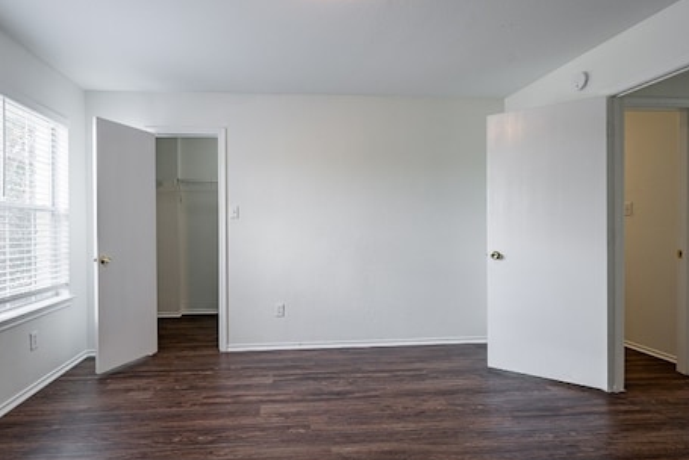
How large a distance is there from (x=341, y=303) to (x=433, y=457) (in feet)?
5.90

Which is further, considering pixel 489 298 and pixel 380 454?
pixel 489 298

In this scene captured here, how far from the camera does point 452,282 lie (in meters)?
3.88

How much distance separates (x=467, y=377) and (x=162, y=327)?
10.6ft

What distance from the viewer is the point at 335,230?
12.0ft

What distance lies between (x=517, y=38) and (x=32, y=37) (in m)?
3.10

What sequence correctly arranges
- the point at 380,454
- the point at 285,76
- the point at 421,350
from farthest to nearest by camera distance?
the point at 421,350 > the point at 285,76 > the point at 380,454

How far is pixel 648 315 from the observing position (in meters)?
3.78

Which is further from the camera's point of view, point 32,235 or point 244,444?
point 32,235

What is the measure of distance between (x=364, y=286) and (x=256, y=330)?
3.50 feet

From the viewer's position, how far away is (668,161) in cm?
355

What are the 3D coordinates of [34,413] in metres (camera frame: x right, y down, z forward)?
(-1.90, 1.12, 2.24)

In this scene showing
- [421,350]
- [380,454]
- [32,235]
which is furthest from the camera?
[421,350]

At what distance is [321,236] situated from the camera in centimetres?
364

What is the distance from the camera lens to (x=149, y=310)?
3.29 meters

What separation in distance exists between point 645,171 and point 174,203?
16.3 feet

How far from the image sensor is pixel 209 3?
2.01 metres

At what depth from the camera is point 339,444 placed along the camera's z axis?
6.82 ft

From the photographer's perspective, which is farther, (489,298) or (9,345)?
(489,298)

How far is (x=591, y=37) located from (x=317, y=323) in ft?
9.69

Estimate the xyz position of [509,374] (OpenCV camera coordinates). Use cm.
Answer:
(122, 109, 318)

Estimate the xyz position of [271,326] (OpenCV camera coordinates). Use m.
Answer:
(-0.68, 0.88, 3.57)

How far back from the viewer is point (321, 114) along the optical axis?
11.8 feet
